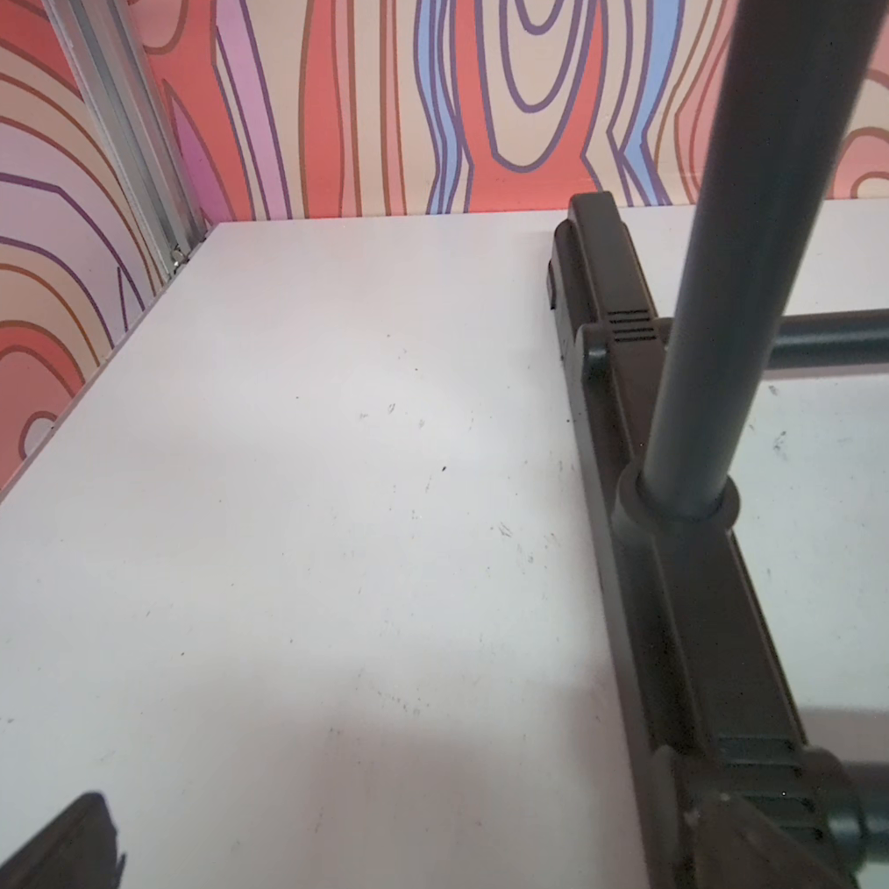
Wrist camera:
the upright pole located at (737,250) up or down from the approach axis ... up
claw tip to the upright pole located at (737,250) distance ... 11 centimeters
